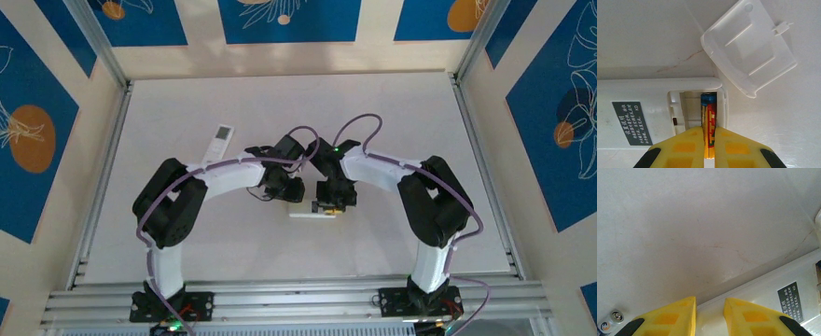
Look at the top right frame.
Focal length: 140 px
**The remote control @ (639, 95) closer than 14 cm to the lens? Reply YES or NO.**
YES.

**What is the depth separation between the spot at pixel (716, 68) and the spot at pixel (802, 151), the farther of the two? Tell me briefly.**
Something like 3.5 cm.

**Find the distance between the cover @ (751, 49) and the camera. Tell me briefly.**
7.7 cm, roughly.

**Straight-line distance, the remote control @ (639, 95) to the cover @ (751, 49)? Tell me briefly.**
Approximately 7.0 cm.

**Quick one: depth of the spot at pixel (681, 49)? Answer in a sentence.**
It's 7.9 cm away.

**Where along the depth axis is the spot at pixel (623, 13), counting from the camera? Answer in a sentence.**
The depth is 7.1 cm.

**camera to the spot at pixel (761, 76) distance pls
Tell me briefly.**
Maybe 8.5 cm.

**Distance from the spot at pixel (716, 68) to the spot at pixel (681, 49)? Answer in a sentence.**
I'd say 2.3 cm.

